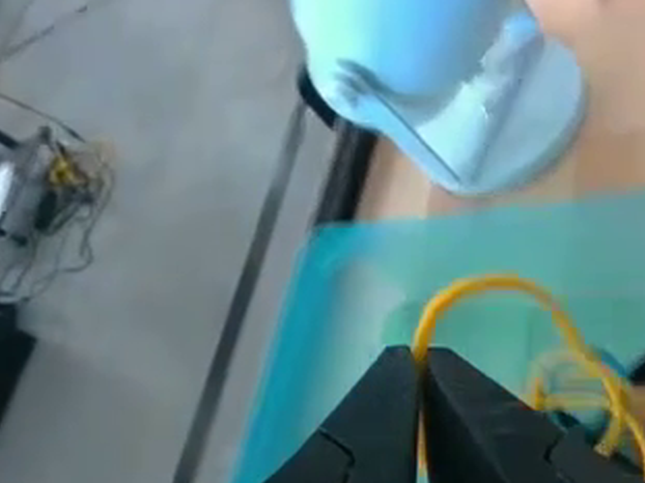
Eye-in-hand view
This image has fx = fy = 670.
- whether the point at (59, 469) is farther from the viewer than the point at (191, 463)
Return a boolean.
= true
- Estimate the camera's range to the point at (270, 7). (Unit: feet) Just the number.
= 8.6
- What is the direct line distance between the point at (567, 421) and the point at (191, 463)? (Unit: feet) Just the number.
= 5.2
- in the picture how much farther away the point at (187, 471) is than the point at (567, 421)
(Unit: feet) Just the number.
= 4.8
- How much is the distance from the point at (187, 471) to the point at (270, 7)? (Unit: feet) Just the number.
= 5.8
- What distance is the point at (523, 471) from the camera at? (Unit: feet) Just the number.
= 0.2
- How far from the camera would you say the point at (403, 183) is? (Unit: feet) Just the number.
= 1.4
